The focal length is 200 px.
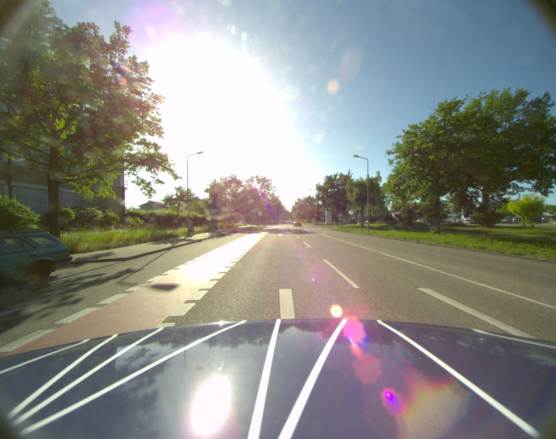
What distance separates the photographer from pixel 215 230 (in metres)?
28.0

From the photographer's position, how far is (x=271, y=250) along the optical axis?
10.5 m

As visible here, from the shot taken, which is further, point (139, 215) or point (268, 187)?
point (268, 187)

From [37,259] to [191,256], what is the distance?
16.0 ft

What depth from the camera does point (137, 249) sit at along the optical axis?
37.3 feet

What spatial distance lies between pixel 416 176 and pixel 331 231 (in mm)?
14363

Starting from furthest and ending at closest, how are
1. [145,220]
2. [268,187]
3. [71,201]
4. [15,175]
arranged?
[268,187] → [145,220] → [71,201] → [15,175]

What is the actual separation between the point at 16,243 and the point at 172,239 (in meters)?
12.0

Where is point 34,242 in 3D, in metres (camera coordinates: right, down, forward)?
(-6.91, 0.58, 5.51)

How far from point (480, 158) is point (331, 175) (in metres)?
25.7

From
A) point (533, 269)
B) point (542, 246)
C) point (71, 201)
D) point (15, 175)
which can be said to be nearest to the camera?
point (533, 269)

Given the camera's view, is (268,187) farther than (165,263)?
Yes

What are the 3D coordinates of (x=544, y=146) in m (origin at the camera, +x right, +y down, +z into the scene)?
(20.86, -5.93, 15.32)

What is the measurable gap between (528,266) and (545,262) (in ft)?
3.30

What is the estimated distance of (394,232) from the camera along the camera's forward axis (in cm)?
2034

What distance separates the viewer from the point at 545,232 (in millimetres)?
15210

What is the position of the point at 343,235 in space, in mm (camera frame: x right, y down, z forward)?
(6842, 1423, 20667)

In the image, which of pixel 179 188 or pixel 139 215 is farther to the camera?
pixel 139 215

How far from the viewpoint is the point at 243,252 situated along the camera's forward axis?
10.2 metres

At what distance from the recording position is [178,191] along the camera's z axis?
75.7 feet

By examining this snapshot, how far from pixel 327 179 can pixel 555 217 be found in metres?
27.5

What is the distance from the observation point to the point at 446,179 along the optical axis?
11.4 meters

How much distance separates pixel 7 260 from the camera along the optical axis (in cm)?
489
